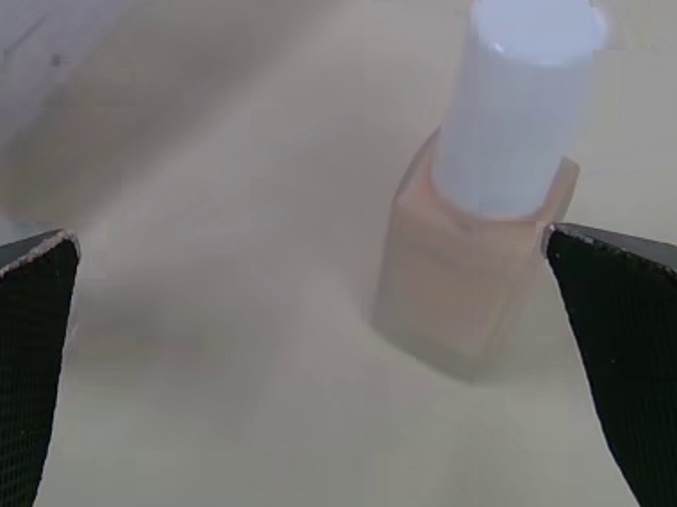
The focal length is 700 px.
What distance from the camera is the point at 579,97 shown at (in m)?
0.123

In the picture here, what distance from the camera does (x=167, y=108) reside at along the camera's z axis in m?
0.245

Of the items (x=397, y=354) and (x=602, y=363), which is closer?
(x=602, y=363)

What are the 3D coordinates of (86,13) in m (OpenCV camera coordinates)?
(-0.095, -0.091, 0.250)

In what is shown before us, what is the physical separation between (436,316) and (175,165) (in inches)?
4.11

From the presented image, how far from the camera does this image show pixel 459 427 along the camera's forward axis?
7.28 inches

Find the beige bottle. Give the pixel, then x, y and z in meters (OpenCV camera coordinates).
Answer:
(481, 179), at (0.027, -0.015, 0.138)

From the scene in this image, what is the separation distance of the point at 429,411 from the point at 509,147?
0.083m

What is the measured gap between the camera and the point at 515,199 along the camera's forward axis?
0.465 ft

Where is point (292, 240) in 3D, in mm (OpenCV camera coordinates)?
(-14, -4, 214)

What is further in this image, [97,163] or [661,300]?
[97,163]

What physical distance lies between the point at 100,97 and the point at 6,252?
0.180m

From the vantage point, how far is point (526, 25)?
0.117 metres

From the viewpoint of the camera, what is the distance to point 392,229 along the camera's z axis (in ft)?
0.530

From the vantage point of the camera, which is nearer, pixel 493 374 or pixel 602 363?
pixel 602 363

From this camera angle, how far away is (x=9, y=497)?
7.2 centimetres

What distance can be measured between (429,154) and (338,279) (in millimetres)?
65

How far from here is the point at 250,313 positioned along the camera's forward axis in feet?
0.659
